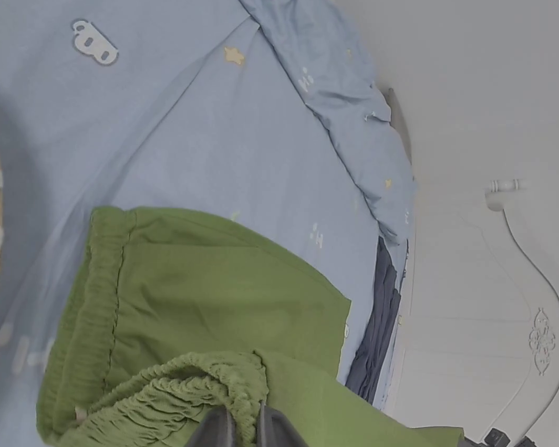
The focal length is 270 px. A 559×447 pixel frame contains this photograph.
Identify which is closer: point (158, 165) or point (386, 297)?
point (158, 165)

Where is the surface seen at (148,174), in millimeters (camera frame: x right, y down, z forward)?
(-114, -46, 225)

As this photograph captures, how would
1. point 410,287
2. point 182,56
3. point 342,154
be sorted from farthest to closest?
point 410,287 > point 342,154 > point 182,56

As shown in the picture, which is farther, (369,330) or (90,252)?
(369,330)

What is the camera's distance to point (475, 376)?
2.438 ft

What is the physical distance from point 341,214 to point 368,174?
0.541 feet

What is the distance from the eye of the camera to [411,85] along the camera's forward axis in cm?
137.5

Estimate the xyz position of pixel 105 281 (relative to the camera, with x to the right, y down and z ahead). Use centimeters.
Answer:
(-12.1, 3.8, 16.4)

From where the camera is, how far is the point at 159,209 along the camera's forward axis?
0.22 metres

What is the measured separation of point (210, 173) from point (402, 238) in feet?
2.49

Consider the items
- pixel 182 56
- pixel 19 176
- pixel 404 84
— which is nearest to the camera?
pixel 19 176

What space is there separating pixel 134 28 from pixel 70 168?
6.51 inches

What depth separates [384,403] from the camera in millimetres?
827

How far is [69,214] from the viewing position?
163mm

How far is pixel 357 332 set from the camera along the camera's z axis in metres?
0.61

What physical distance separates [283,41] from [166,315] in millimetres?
463

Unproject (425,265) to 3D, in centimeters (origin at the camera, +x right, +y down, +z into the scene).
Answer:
(62.2, 16.1, 109.0)

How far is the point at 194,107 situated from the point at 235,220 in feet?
0.43

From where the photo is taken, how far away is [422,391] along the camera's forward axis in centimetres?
80.4

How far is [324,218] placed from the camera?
1.654 ft

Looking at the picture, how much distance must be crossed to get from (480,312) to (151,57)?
3.862 ft

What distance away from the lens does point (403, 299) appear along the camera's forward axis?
1053mm

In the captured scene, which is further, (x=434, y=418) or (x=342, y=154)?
(x=434, y=418)
